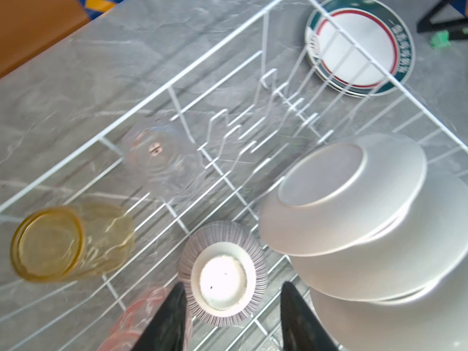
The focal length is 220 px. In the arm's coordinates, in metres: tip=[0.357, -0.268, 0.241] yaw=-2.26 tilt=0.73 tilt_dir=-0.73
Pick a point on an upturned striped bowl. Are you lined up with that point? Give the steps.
Upturned striped bowl: at (222, 272)
Where the gripper would land if lowered vertically: (227, 259)
Offset right in the image ≈ -0.004 m
Offset up in the image ≈ -0.012 m
Image right, in the arm's axes = (cos(yaw), sin(yaw)) = (cos(-2.26), sin(-2.26)) = (-0.636, -0.772)
Image up, in the arm's axes = (-sin(yaw), cos(yaw)) = (0.772, -0.636)
Move = offset right × image right + offset up × image up = -0.004 × (-0.636, -0.772) + (-0.012) × (0.772, -0.636) = (-0.007, 0.011) m
New position = tip + move = (0.357, -0.268) + (-0.007, 0.011) = (0.350, -0.257) m
Length of the move = √((-0.007)² + 0.011²) = 0.013 m
Lined up (within 0.02 m)? 0.013 < 0.02, so yes
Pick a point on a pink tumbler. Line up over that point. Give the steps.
Pink tumbler: at (130, 331)
Where the gripper would land if lowered vertically: (227, 259)
Offset right in the image ≈ -0.082 m
Offset up in the image ≈ -0.051 m
Image right, in the arm's axes = (cos(yaw), sin(yaw)) = (cos(-2.26), sin(-2.26)) = (-0.636, -0.772)
Image up, in the arm's axes = (-sin(yaw), cos(yaw)) = (0.772, -0.636)
Move = offset right × image right + offset up × image up = -0.082 × (-0.636, -0.772) + (-0.051) × (0.772, -0.636) = (0.013, 0.096) m
New position = tip + move = (0.357, -0.268) + (0.013, 0.096) = (0.370, -0.172) m
Length of the move = √(0.013² + 0.096²) = 0.097 m
Already lined up (within 0.02 m)? 0.097 ≥ 0.02, so no
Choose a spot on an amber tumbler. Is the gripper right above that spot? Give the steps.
Amber tumbler: at (62, 242)
Where the gripper would land if lowered vertically: (227, 259)
Offset right in the image ≈ -0.148 m
Offset up in the image ≈ 0.018 m
Image right, in the arm's axes = (cos(yaw), sin(yaw)) = (cos(-2.26), sin(-2.26)) = (-0.636, -0.772)
Image up, in the arm's axes = (-sin(yaw), cos(yaw)) = (0.772, -0.636)
Move = offset right × image right + offset up × image up = -0.148 × (-0.636, -0.772) + 0.018 × (0.772, -0.636) = (0.108, 0.103) m
New position = tip + move = (0.357, -0.268) + (0.108, 0.103) = (0.465, -0.165) m
Length of the move = √(0.108² + 0.103²) = 0.149 m
Lined up (within 0.02 m)? 0.149 ≥ 0.02, so no
